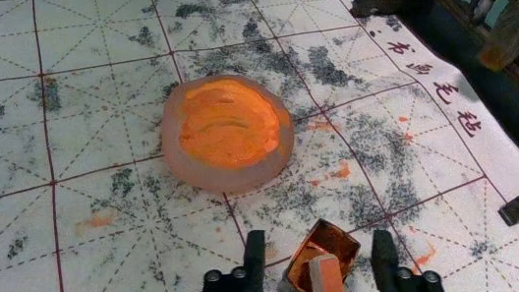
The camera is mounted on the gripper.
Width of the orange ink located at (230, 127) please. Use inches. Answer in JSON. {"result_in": 3.0}
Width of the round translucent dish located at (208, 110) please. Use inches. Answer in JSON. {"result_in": 3.6}
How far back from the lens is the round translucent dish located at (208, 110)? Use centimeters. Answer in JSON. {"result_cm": 28.4}
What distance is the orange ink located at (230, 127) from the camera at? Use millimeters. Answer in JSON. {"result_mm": 278}
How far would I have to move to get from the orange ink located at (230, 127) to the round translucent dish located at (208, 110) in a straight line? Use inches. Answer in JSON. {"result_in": 0.9}
